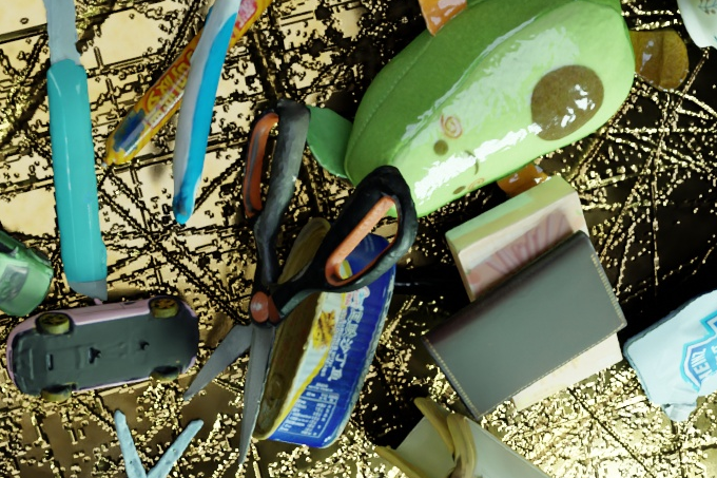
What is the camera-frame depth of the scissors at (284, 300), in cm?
57.9
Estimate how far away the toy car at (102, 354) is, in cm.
61.0
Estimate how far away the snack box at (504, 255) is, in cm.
64.9
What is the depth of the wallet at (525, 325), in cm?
63.0
